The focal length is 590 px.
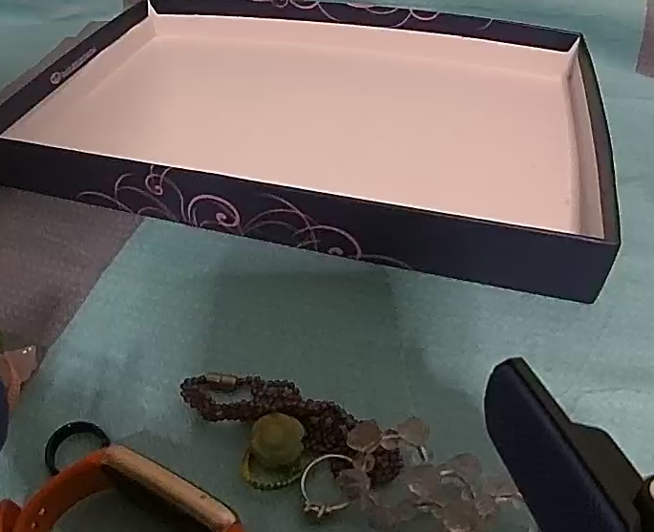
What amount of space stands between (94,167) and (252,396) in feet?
0.412

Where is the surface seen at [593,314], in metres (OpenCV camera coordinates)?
(0.102, 0.020, 0.207)

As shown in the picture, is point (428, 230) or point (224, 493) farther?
point (428, 230)

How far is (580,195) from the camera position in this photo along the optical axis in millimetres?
254

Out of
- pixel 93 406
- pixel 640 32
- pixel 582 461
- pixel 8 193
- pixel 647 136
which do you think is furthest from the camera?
pixel 640 32

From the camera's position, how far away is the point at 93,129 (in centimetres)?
30.2

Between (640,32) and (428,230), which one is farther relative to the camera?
(640,32)

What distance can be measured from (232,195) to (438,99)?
5.87 inches

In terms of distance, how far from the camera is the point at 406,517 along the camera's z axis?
0.157 m

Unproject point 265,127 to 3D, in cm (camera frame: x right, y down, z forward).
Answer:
(-3.1, -7.2, 29.6)

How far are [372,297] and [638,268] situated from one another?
0.115 meters

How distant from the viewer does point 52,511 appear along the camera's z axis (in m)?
0.147

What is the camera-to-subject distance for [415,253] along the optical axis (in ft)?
0.715

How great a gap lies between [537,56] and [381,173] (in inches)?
5.77

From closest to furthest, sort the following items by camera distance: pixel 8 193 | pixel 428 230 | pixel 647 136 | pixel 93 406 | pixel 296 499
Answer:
pixel 296 499, pixel 93 406, pixel 428 230, pixel 8 193, pixel 647 136

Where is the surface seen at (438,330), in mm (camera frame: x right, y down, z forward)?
(40, 23, 205)

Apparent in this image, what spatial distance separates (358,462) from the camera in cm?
16.4

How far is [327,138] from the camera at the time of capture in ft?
0.946

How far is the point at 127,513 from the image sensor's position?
15.6 cm

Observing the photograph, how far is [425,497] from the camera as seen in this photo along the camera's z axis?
0.161m

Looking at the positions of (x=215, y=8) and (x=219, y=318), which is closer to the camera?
(x=219, y=318)

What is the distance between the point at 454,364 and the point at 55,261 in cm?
16.8

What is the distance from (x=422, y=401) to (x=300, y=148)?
0.148 m
